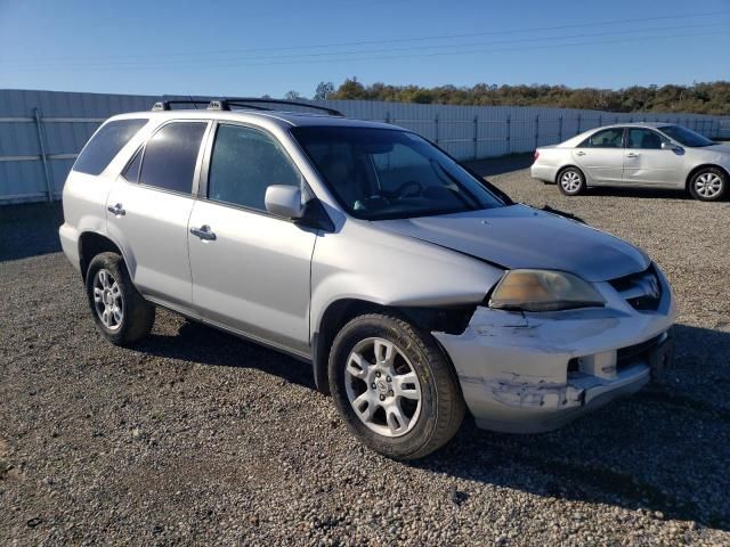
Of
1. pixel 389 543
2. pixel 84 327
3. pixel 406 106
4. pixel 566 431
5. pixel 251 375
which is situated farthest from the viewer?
pixel 406 106

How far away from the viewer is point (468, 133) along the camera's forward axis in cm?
2456

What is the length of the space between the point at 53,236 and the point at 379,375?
8957mm

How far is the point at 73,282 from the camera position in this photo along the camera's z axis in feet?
23.4

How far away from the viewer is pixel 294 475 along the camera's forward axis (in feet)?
10.0

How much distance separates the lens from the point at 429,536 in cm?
259

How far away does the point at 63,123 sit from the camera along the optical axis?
1349 cm

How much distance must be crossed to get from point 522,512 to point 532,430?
1.19ft

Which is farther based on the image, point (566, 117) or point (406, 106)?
point (566, 117)

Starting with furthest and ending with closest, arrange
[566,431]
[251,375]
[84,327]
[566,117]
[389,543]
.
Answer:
[566,117]
[84,327]
[251,375]
[566,431]
[389,543]

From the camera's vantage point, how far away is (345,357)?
10.6 feet

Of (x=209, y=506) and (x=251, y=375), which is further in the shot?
(x=251, y=375)

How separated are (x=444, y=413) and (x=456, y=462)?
43cm

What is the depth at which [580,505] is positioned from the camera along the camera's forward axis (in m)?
2.78

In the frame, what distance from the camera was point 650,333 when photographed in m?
3.01

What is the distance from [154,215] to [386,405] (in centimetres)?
220

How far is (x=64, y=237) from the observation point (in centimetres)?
521

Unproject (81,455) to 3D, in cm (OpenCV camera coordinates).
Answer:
(-153, 98, 330)

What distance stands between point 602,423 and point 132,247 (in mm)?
3375

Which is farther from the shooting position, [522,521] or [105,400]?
[105,400]

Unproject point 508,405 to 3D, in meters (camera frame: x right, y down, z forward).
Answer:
(0.65, 0.60, 2.78)

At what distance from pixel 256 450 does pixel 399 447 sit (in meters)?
0.80

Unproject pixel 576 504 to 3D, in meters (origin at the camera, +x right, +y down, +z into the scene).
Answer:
(0.96, 1.05, 2.79)
